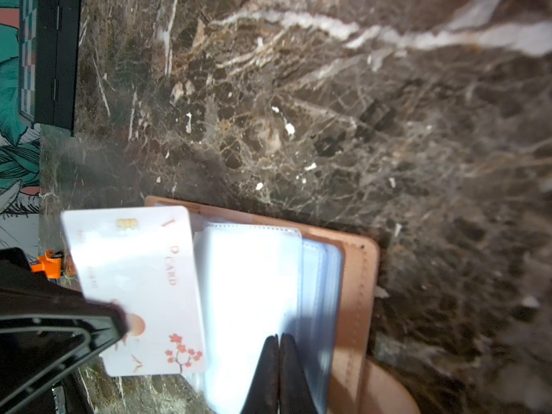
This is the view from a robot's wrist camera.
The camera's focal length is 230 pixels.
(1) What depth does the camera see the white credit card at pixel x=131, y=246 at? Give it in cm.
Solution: Approximately 10.4 cm.
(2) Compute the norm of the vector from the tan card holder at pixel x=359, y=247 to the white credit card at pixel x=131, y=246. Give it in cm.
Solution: Looks like 9.7 cm.
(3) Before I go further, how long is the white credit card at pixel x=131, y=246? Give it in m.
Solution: Probably 0.086 m.
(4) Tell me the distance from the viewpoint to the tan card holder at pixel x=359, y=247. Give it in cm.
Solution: Close to 8.0 cm.
